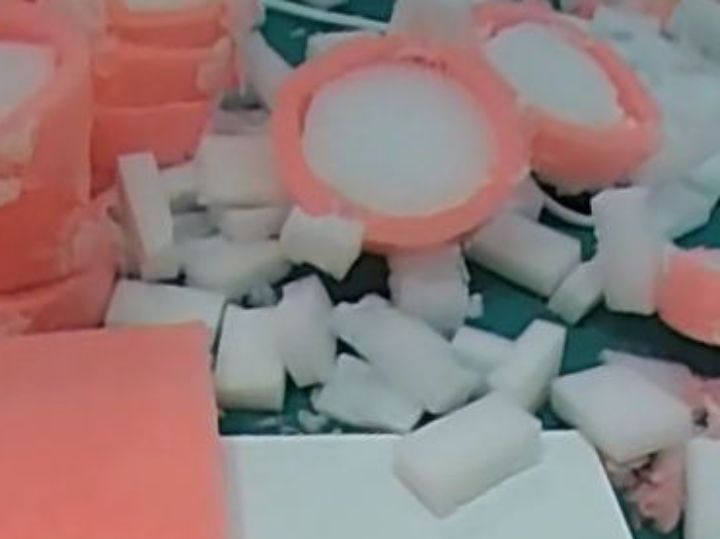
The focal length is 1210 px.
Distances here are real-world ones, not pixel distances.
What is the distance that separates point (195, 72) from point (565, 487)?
0.748 feet

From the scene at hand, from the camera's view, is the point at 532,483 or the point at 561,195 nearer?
the point at 532,483

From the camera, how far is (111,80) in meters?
0.496

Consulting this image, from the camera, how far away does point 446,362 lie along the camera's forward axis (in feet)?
1.525

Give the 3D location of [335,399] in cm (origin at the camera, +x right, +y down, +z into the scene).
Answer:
(-0.9, 5.0, 46.0)

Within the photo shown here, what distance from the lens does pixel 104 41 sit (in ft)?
1.631

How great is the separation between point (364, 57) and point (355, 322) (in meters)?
0.125

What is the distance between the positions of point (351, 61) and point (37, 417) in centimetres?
20.8

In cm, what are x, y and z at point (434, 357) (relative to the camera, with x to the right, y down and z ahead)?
(2.9, 3.4, 46.4)

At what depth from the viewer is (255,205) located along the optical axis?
0.523m

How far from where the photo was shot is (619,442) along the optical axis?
45.7 centimetres

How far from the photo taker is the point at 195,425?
422 mm

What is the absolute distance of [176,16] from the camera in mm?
509

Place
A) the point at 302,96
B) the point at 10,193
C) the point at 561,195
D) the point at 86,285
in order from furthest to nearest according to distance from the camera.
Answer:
the point at 561,195
the point at 302,96
the point at 86,285
the point at 10,193

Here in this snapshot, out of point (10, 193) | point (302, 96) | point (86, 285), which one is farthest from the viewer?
point (302, 96)

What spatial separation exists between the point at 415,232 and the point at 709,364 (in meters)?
0.133

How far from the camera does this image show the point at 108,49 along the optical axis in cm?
49.8

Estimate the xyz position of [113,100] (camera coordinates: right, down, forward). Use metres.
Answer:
(-0.103, -0.071, 0.504)

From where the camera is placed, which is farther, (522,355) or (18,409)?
(522,355)

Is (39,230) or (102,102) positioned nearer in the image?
(39,230)

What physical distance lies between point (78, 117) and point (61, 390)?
0.096 m

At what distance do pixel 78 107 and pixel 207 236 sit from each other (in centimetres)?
12.5

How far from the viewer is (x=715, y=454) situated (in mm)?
434
